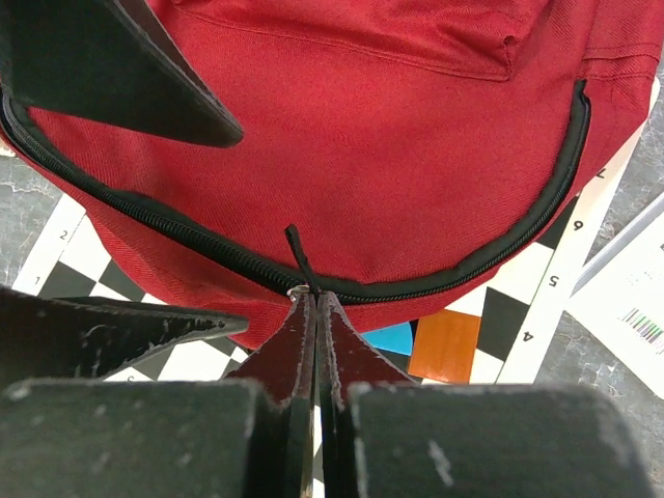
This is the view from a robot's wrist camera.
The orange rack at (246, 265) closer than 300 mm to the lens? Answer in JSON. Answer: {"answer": null}
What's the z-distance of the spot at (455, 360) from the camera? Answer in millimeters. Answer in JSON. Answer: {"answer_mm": 238}
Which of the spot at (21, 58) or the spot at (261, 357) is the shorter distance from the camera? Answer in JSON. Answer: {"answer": "spot at (261, 357)"}
